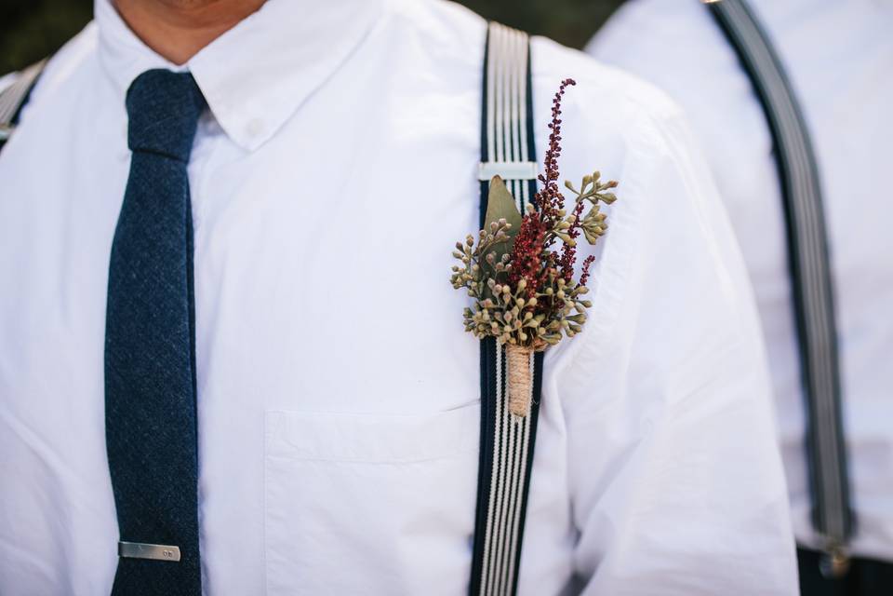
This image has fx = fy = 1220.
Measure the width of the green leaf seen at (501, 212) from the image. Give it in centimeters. Approx. 2.0 cm.
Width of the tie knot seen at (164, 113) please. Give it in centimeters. Approx. 4.3 cm.
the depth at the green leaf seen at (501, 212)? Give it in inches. Approx. 26.9 in.
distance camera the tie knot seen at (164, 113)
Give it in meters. Approx. 0.731 m.
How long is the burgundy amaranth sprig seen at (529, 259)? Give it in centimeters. Approx. 14.7 cm.
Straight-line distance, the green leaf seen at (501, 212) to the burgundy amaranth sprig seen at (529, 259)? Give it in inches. Approx. 1.4 in.
